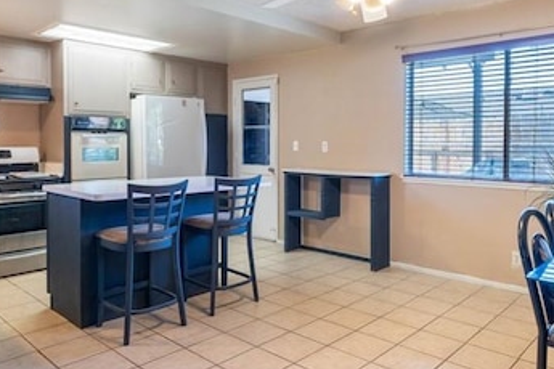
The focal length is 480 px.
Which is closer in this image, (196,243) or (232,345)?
(232,345)

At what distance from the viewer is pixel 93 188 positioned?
3.27 metres

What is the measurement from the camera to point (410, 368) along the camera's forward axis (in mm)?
2574

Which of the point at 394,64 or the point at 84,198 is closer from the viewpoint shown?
the point at 84,198

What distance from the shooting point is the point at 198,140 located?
5.35 meters

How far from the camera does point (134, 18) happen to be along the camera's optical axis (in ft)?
12.4

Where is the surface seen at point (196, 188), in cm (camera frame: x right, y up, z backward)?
(-57, -2, -348)

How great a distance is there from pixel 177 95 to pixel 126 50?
0.76m

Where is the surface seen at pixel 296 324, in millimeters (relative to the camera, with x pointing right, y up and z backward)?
(128, -894, -3161)

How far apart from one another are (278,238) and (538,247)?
379 centimetres

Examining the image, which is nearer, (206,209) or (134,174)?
(206,209)

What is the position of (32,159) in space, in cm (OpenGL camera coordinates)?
(-240, 26, -478)

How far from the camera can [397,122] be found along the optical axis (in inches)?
173

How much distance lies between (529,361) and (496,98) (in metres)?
2.08

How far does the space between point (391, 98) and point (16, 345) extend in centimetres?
346

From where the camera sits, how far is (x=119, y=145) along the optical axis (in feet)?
16.1

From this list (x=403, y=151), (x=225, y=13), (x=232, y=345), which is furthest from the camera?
(x=403, y=151)

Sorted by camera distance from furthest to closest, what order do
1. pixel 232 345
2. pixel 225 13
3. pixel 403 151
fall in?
pixel 403 151 > pixel 225 13 > pixel 232 345

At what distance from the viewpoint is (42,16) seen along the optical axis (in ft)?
12.3

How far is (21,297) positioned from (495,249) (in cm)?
369

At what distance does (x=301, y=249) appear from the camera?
5.26 m

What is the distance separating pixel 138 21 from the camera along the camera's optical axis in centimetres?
389

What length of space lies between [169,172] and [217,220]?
1951 mm
